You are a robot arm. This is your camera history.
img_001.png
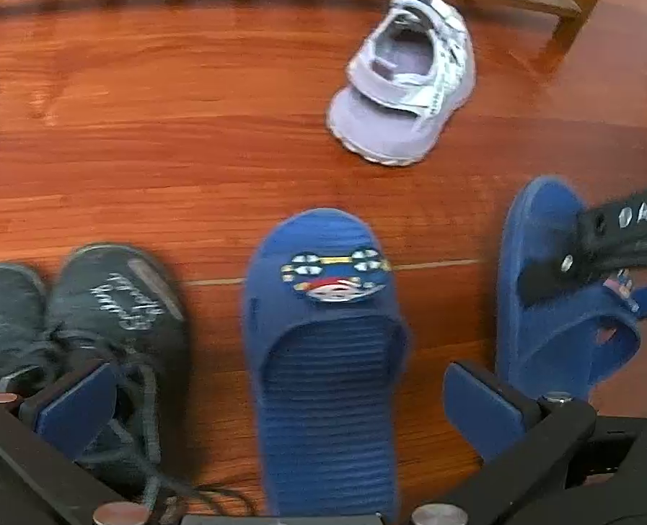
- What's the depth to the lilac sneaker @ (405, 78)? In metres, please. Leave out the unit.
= 0.335
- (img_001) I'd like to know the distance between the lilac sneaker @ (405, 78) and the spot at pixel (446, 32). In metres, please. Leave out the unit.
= 0.070
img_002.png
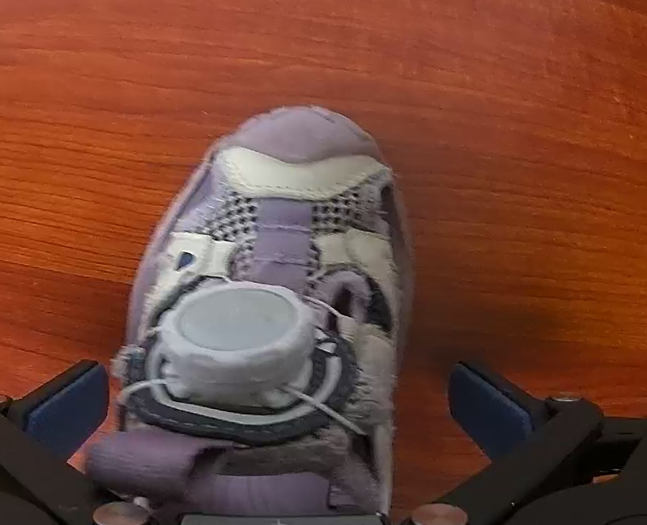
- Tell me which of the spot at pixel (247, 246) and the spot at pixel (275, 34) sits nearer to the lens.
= spot at pixel (247, 246)
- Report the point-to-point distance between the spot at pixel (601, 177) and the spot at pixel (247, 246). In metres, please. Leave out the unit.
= 0.166
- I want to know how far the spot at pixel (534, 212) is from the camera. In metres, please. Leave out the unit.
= 0.208
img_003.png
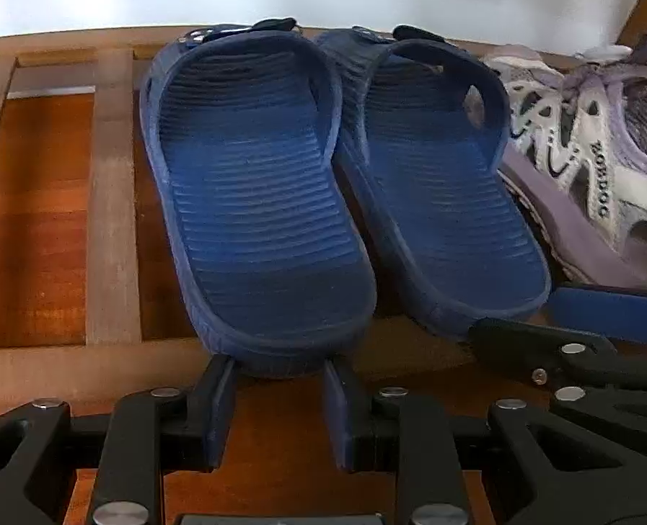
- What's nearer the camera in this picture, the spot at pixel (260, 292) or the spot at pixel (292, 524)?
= spot at pixel (292, 524)
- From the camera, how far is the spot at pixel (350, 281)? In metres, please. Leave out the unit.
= 0.182
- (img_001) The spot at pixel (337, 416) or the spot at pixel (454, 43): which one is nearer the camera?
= spot at pixel (337, 416)
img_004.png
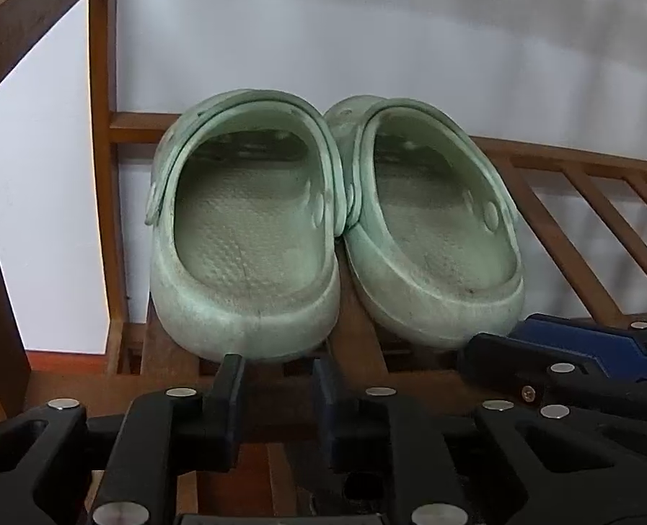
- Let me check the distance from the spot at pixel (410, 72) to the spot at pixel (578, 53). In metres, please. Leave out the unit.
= 0.138
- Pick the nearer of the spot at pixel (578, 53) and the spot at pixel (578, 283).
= spot at pixel (578, 283)
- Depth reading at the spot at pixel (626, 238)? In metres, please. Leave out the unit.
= 0.317
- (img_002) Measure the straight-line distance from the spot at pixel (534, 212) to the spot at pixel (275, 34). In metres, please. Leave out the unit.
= 0.136
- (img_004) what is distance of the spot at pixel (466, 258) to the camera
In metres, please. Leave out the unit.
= 0.219
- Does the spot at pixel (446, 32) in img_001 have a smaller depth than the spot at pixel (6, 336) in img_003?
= no
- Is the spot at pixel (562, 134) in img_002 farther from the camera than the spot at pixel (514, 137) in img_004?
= no
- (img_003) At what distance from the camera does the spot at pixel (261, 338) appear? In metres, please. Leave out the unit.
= 0.158
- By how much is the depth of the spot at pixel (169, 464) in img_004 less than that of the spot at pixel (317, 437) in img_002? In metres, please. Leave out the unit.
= 0.023
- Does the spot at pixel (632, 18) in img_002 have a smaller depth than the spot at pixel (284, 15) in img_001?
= yes
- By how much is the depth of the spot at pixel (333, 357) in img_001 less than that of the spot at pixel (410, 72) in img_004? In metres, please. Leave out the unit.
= 0.075
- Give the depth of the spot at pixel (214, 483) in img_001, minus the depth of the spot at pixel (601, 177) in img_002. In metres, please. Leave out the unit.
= 0.048
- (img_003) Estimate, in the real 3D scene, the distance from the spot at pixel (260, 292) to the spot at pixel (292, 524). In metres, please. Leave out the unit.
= 0.115
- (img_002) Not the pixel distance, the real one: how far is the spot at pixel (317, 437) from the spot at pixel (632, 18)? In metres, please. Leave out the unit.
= 0.288
